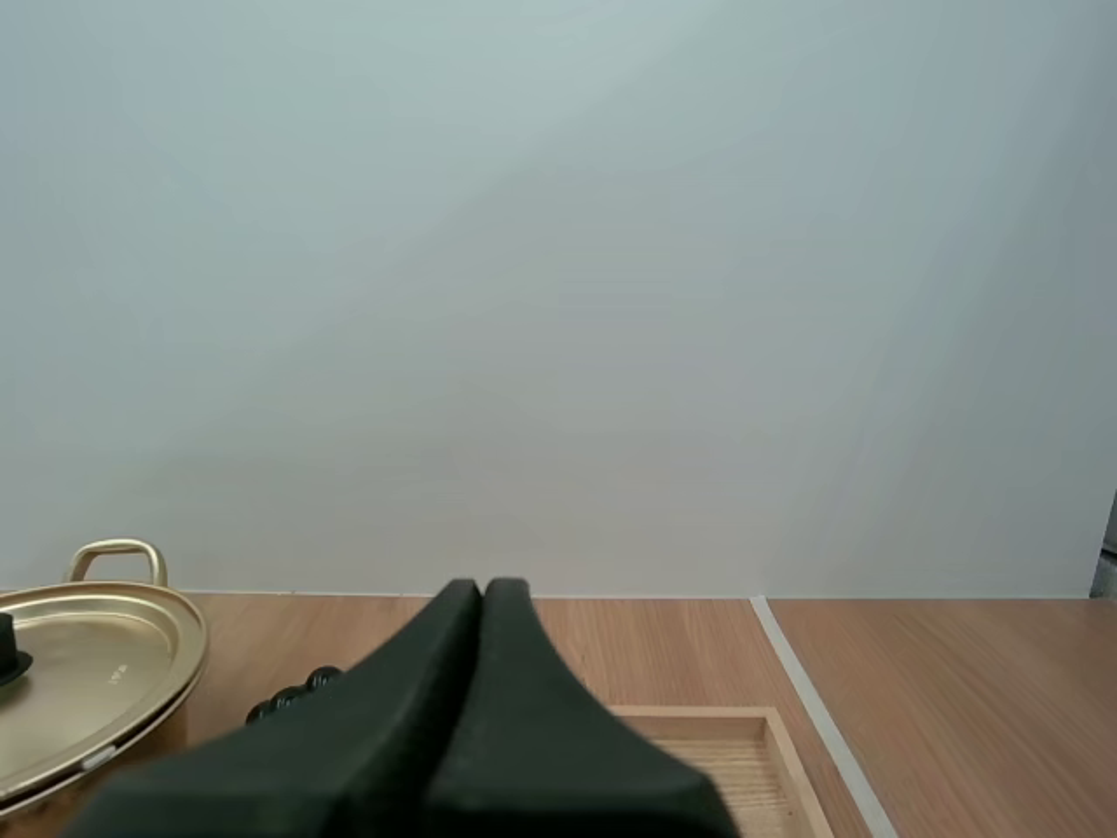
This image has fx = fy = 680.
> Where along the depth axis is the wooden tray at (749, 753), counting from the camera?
Depth: 34.5 centimetres.
